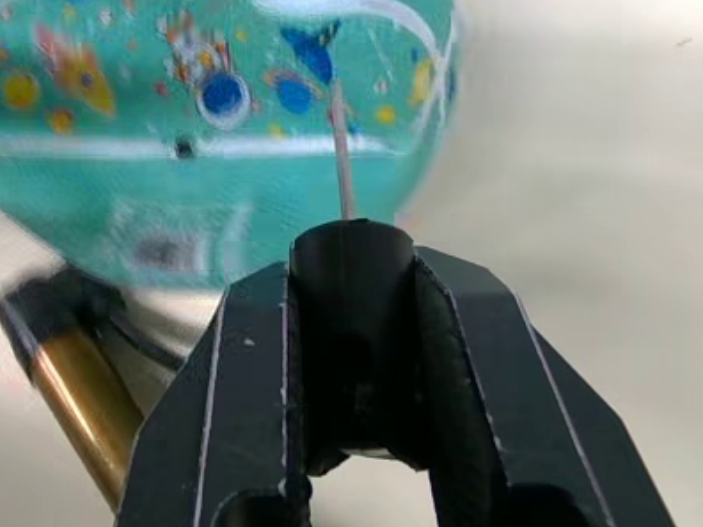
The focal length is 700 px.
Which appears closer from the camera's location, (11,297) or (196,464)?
(196,464)

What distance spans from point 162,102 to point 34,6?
0.05 meters

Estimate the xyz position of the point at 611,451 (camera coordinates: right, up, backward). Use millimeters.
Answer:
(23, -17, -66)

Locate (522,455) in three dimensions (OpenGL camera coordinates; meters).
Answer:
(0.015, -0.017, -0.064)

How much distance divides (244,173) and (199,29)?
0.145ft

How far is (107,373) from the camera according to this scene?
0.822 ft

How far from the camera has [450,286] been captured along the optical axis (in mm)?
82

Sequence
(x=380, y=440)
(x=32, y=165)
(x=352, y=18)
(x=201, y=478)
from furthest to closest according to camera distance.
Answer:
(x=32, y=165), (x=352, y=18), (x=380, y=440), (x=201, y=478)

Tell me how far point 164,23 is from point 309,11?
64mm

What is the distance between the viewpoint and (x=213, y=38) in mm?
199

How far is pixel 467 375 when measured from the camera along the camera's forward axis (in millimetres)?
70

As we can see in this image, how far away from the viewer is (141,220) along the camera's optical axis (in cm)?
21.9

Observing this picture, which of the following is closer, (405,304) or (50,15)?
(405,304)

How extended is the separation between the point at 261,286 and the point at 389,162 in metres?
0.11

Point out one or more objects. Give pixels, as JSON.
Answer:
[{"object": "needle", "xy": [341, 153]}]

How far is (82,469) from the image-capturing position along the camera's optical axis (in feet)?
0.89

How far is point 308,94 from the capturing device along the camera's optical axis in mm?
193

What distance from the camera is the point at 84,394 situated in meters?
0.24
